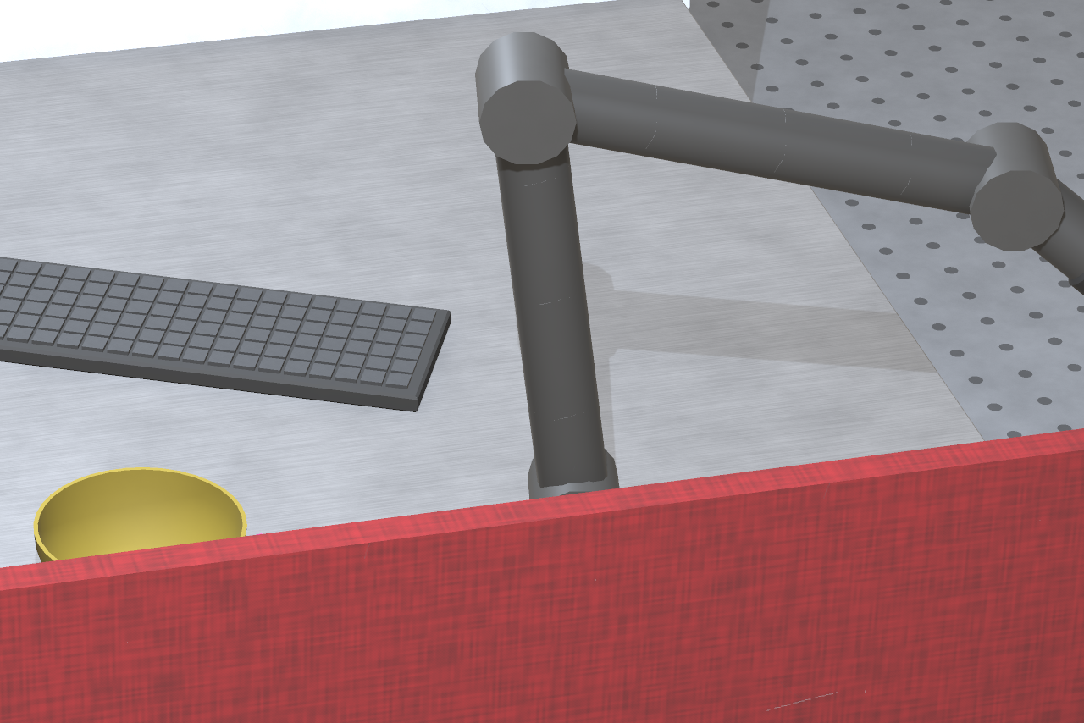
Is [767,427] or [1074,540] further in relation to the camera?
[767,427]

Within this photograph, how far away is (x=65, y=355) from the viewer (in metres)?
3.46

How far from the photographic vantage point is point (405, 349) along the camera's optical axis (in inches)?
136.78

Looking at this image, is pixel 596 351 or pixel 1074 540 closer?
pixel 1074 540

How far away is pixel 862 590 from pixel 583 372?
59.5 centimetres

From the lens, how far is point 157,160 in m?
3.74

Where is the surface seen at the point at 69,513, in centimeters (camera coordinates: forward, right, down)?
(321.6, -32.3, 10.4)

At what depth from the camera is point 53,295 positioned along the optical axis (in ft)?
11.58

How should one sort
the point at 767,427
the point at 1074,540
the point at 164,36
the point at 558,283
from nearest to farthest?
the point at 1074,540 → the point at 558,283 → the point at 767,427 → the point at 164,36

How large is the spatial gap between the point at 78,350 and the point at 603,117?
65.1cm

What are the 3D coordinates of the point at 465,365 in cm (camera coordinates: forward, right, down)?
(349.0, -5.7, 0.3)

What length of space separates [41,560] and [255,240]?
1.797 feet

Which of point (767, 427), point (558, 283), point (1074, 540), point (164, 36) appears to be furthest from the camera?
point (164, 36)

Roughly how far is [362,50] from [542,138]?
1.00 m

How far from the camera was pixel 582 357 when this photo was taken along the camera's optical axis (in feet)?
9.98

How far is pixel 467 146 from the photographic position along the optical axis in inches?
148.87

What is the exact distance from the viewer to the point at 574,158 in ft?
12.37

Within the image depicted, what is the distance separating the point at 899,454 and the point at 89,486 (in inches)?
35.67

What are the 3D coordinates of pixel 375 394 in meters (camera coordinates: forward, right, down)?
(3.427, -0.121, 0.024)

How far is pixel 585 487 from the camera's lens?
3.08 m

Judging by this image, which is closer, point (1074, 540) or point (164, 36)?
point (1074, 540)

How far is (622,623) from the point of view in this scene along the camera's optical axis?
8.033 ft

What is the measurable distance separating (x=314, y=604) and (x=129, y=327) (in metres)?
1.13
